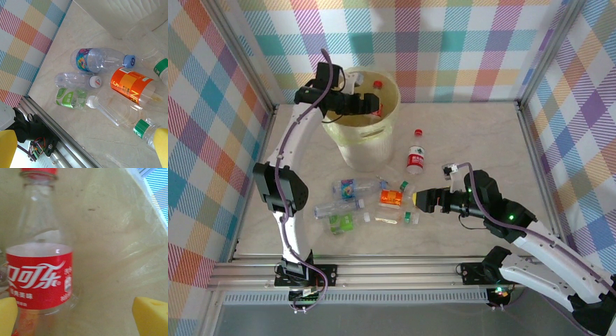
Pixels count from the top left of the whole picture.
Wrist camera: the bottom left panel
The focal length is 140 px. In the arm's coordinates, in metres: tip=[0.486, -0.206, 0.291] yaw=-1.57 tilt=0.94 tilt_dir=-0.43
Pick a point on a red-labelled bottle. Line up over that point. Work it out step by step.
Red-labelled bottle: pixel (39, 276)
Where the gripper would land: (56, 304)
Error right in the image ≈ -0.020 m
Error up in the image ≈ 0.021 m
Image right, in the arm's axes = (cos(yaw), sin(yaw)) = (cos(-1.57), sin(-1.57)) = (0.001, -1.000)
Image up, in the arm's axes = (-sin(yaw), cos(yaw)) = (1.000, 0.001)
Move = error right · image right + error up · image up = -0.020 · (0.001, -1.000) + 0.021 · (1.000, 0.001) = (0.021, 0.020) m
New position = tip + move = (0.486, -0.206) + (0.021, 0.020) = (0.507, -0.186) m
Length of the move = √(0.021² + 0.020²) = 0.029 m
Lined up before the move (within 0.02 m)? 0.029 ≥ 0.02, so no
